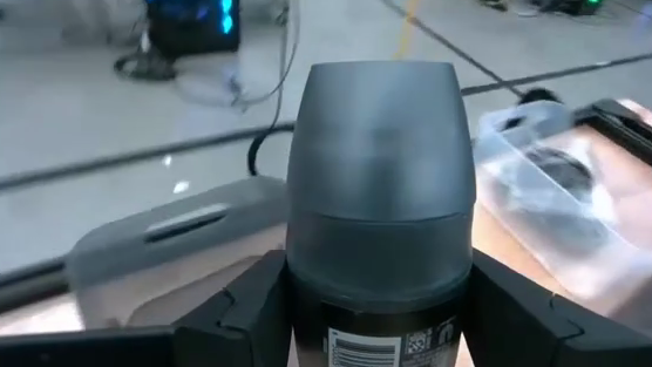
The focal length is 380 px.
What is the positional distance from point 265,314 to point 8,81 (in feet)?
8.173

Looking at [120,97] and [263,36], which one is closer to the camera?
[120,97]

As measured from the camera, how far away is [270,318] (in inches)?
2.58

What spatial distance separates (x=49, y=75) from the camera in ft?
6.602

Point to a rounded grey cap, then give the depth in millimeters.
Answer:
(374,201), 76 millimeters

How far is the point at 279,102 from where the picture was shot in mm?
2085

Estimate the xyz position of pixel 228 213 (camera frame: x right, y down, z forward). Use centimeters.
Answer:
(-7.0, 2.2, 27.3)

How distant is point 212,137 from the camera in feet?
5.941

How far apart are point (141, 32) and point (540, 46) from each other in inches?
115.08

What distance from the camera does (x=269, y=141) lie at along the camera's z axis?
1.858 meters

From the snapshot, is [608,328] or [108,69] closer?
[608,328]

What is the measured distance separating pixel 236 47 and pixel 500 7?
261.2cm

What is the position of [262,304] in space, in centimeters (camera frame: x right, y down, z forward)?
(-1.2, 2.2, 7.0)

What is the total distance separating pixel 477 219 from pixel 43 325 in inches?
15.02

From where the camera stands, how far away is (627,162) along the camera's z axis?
0.516m

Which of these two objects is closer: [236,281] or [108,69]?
[236,281]

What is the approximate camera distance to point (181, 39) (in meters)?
2.371

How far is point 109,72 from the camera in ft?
6.916
